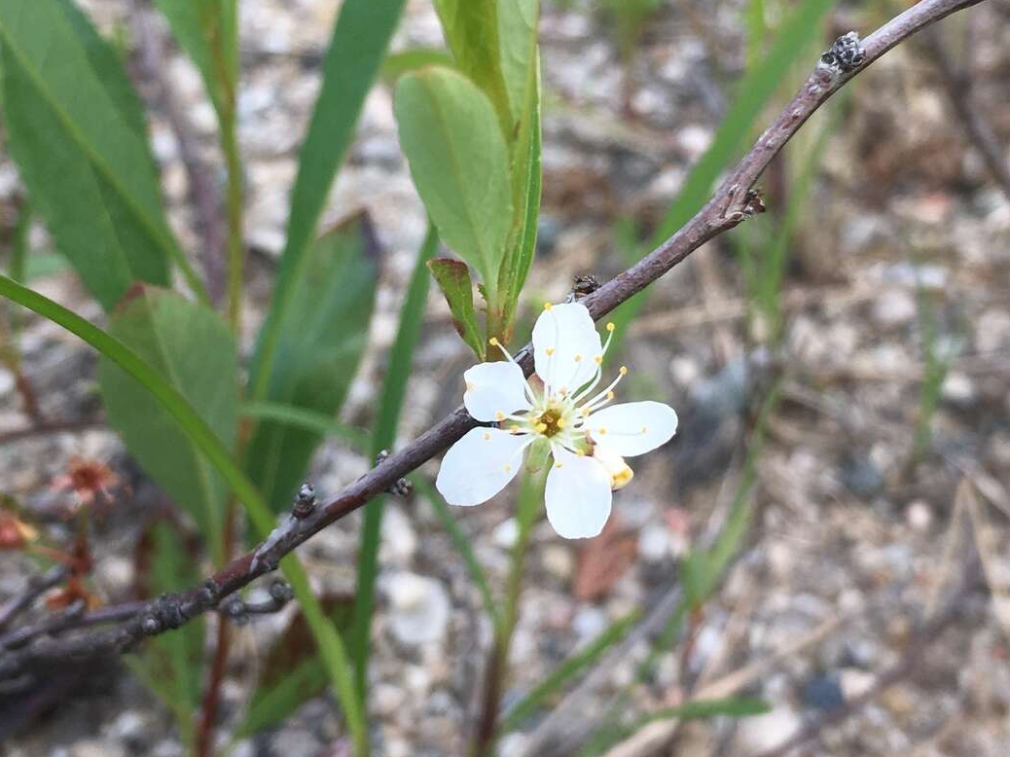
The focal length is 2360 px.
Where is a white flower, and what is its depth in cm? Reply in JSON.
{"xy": [554, 427], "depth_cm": 23.2}
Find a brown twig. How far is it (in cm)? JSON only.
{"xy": [597, 306], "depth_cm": 22.0}
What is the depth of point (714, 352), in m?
0.382
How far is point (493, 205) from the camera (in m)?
0.228
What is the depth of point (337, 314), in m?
0.313
